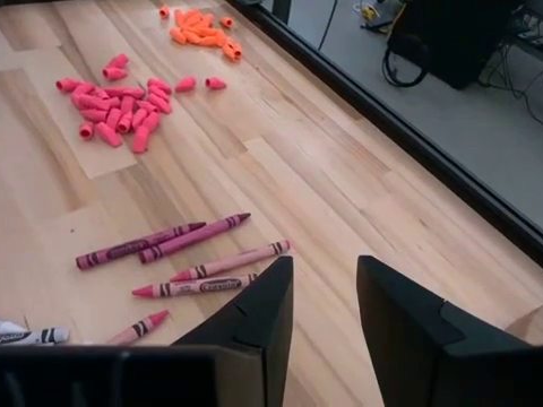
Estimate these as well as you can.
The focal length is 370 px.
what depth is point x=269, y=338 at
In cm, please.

6 centimetres

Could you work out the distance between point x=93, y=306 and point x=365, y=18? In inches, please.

116 inches

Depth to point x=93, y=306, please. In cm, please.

24 centimetres

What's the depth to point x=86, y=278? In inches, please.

10 inches

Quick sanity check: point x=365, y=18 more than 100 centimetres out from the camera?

Yes

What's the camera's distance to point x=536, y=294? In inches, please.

12 inches

